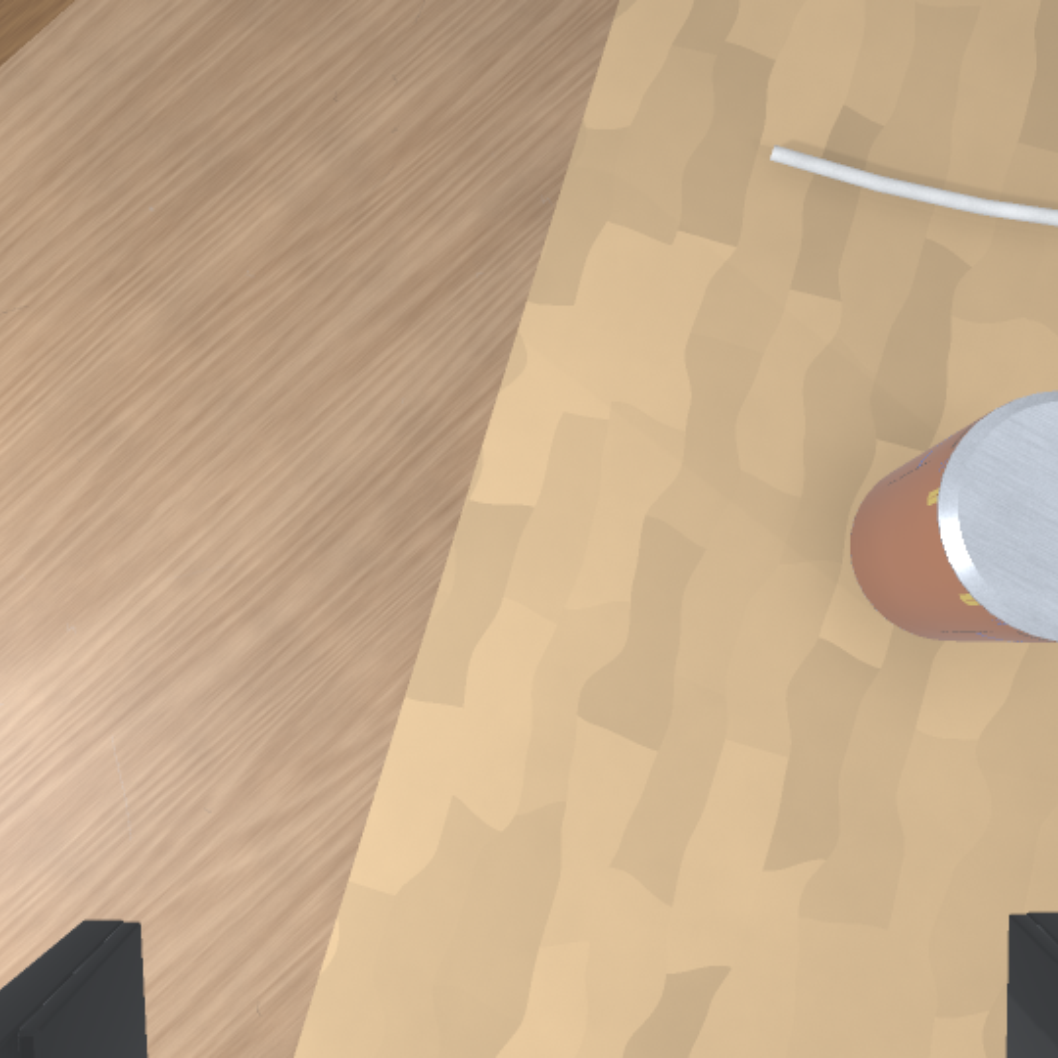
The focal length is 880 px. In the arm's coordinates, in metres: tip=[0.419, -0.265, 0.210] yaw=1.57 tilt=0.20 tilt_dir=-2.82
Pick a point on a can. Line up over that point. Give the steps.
Can: at (1033, 526)
Spot straight below the gripper: (607, 747)
Error right in the picture: about 0.125 m
Error up in the picture: about 0.075 m
Picture right, in the arm's axes = (cos(yaw), sin(yaw)) = (cos(1.57), sin(1.57)) = (0.001, 1.000)
Picture up, in the arm's axes = (-sin(yaw), cos(yaw)) = (-1.000, 0.001)
Move = error right * picture right + error up * picture up = 0.125 * (0.001, 1.000) + 0.075 * (-1.000, 0.001) = (-0.075, 0.125) m
Target = tip + move = (0.419, -0.265) + (-0.075, 0.125) = (0.344, -0.140) m
Distance to move = sqrt((-0.075)^2 + 0.125^2) = 0.146 m
Lined up already (within 0.02 m)? 0.146 >= 0.02, so no
